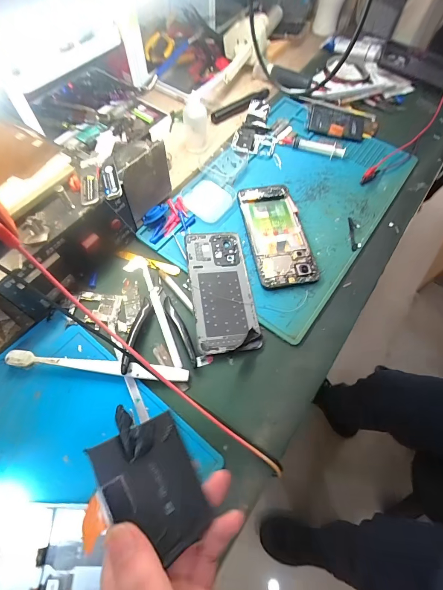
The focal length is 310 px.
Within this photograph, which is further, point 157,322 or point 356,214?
point 356,214

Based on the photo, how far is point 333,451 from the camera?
38.33 inches

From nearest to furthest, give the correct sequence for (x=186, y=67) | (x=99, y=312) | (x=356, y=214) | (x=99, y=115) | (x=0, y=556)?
(x=0, y=556) < (x=99, y=312) < (x=356, y=214) < (x=99, y=115) < (x=186, y=67)

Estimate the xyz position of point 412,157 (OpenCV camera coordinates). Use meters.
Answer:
(0.291, -0.210, 0.467)

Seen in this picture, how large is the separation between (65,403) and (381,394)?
59.0cm

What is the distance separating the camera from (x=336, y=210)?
0.422 metres

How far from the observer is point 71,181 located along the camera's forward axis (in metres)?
0.317

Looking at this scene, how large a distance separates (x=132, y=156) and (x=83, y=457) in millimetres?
317

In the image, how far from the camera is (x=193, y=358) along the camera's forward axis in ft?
1.071

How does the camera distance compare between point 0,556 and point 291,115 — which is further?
point 291,115

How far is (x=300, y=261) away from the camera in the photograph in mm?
379

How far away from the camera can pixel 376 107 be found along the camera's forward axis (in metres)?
0.517

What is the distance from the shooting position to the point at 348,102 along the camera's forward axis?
51.4 centimetres

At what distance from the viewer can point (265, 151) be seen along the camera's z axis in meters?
0.466

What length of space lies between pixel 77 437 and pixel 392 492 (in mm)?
952

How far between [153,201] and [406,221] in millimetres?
348

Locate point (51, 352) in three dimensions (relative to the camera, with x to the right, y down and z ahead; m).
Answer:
(-0.184, 0.062, 0.331)

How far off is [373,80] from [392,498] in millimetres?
1026

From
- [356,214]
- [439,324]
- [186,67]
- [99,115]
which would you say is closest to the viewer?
[356,214]

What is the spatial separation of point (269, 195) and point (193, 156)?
142 mm

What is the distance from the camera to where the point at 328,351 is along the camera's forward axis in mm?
336

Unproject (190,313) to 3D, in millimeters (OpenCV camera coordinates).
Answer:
(-35, 22, 348)

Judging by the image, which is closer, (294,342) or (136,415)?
(136,415)
